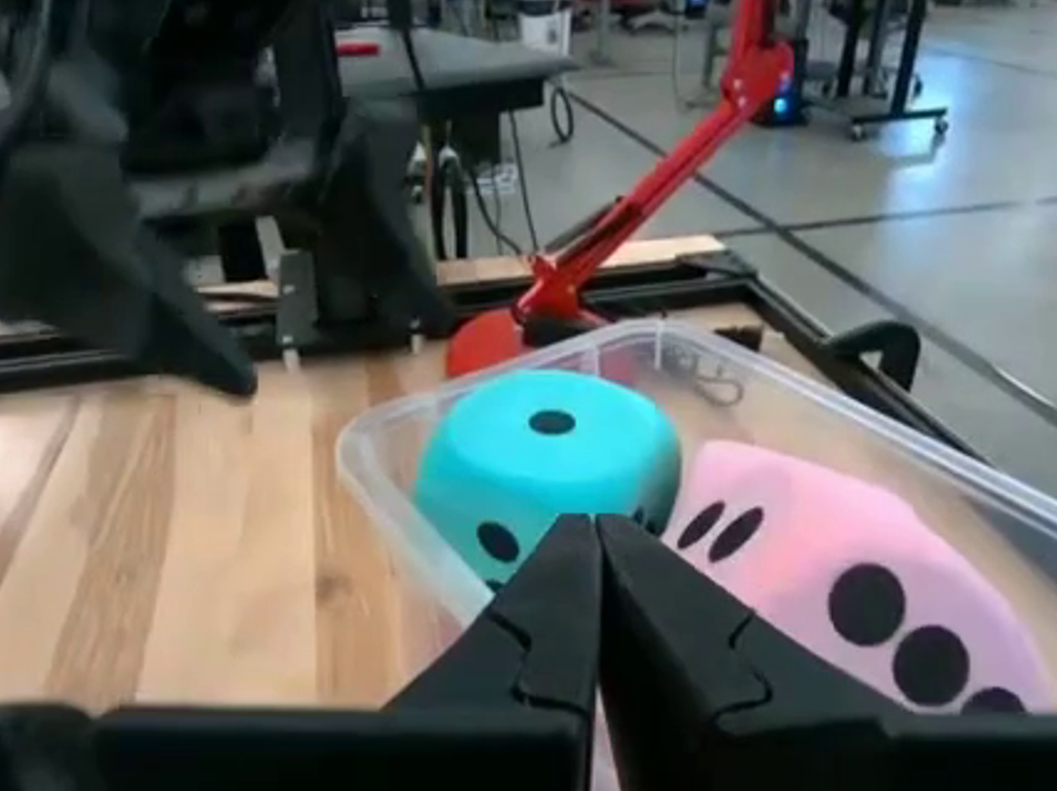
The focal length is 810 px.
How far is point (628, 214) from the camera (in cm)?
59.0
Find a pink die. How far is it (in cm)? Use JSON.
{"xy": [889, 636], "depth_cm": 16.0}
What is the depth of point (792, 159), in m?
4.06
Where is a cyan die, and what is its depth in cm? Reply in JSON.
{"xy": [552, 445], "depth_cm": 26.9}
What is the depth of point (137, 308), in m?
0.21
